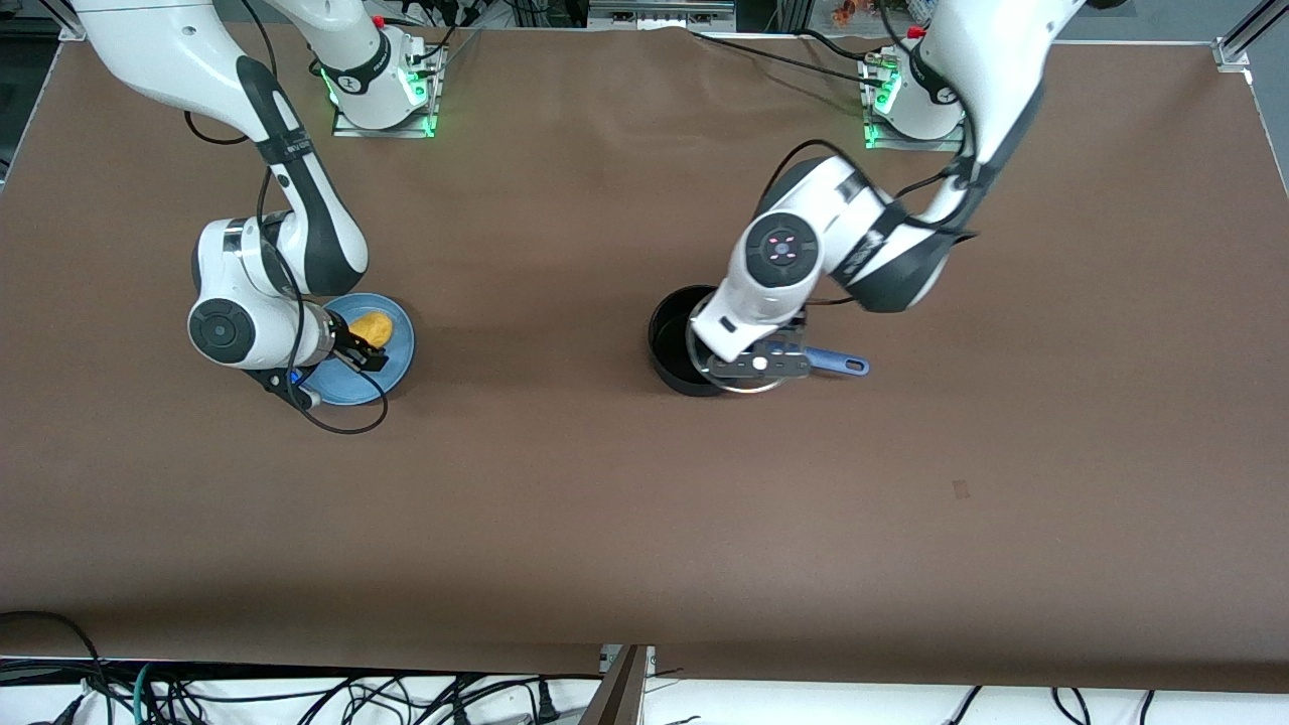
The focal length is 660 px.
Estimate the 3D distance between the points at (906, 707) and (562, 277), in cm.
86.1
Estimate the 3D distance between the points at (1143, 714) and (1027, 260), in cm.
72.6
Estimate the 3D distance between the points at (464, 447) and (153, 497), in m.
0.490
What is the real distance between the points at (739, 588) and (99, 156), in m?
1.409
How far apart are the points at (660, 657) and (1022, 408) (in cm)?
71.1
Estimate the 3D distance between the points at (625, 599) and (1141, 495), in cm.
82.8
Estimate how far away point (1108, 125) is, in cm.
126.2
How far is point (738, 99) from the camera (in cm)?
126.0
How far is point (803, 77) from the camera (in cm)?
129.2
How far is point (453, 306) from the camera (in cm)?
114.4
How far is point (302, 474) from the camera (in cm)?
104.7
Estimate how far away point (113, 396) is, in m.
1.092
